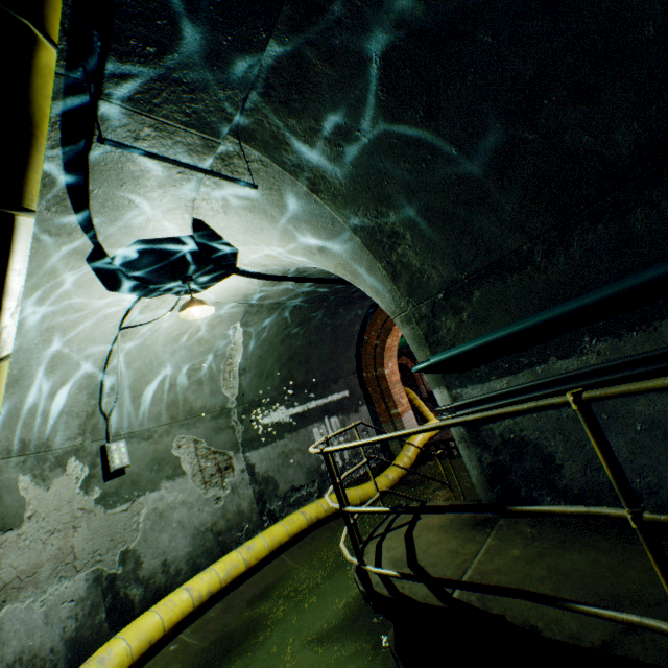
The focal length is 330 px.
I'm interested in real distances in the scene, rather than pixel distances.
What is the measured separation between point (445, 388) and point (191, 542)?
4.91 metres

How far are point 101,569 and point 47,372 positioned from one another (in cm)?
265

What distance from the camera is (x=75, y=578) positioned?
404 centimetres

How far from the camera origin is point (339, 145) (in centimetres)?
281

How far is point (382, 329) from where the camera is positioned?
32.0 ft

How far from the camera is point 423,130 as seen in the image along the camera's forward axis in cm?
260

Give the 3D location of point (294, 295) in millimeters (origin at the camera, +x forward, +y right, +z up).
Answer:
(6371, -747, 727)

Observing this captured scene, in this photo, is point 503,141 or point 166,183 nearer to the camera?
point 503,141

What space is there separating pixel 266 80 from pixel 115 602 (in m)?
6.11

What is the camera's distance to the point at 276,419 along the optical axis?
754 centimetres

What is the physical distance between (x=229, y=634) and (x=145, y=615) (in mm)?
1124

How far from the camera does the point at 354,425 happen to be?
4652 mm

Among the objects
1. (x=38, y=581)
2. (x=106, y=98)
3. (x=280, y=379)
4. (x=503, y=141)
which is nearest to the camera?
(x=106, y=98)

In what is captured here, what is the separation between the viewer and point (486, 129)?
245 cm

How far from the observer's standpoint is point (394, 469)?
816 centimetres

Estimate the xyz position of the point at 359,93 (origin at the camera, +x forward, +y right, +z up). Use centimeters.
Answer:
(247, 19, 178)

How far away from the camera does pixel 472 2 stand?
196 cm

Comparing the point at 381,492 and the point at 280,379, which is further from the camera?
the point at 280,379

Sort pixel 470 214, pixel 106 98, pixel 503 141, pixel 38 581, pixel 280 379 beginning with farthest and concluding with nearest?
pixel 280 379 > pixel 38 581 > pixel 470 214 > pixel 503 141 > pixel 106 98

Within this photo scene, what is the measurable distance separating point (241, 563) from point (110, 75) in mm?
6344

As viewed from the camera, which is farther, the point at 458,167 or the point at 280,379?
the point at 280,379

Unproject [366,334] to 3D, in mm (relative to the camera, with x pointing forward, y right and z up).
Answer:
(9961, 981, -16)

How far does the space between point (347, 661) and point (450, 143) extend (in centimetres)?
512
